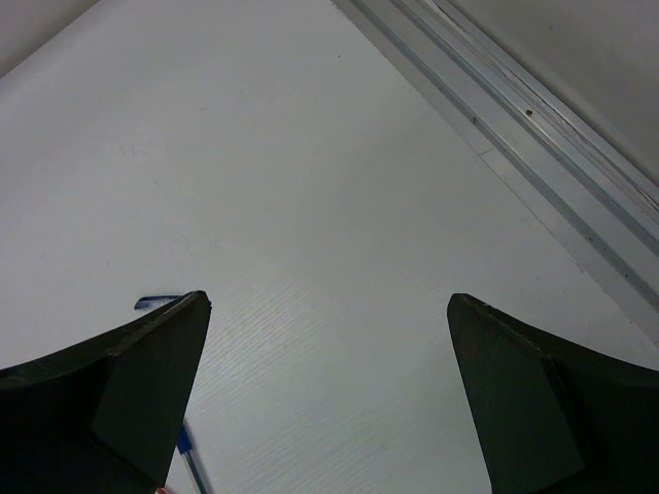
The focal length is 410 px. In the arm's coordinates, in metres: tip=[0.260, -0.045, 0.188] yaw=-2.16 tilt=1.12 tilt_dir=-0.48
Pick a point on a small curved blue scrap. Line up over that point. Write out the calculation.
Small curved blue scrap: pixel (154, 298)
Going straight down, the gripper lands at: (384, 328)
Gap right in the picture ≈ -0.215 m
Gap up in the picture ≈ 0.031 m
Picture right, in the arm's axes = (cos(yaw), sin(yaw)) = (cos(-2.16), sin(-2.16)) = (-0.556, -0.831)
Picture up, in the arm's axes = (-sin(yaw), cos(yaw)) = (0.831, -0.556)
Move = gap right · picture right + gap up · picture up = -0.215 · (-0.556, -0.831) + 0.031 · (0.831, -0.556) = (0.145, 0.161) m
New position = tip + move = (0.260, -0.045) + (0.145, 0.161) = (0.405, 0.116) m
Length of the move = √(0.145² + 0.161²) = 0.217 m
Lined up before the move (within 0.02 m)? 0.217 ≥ 0.02, so no
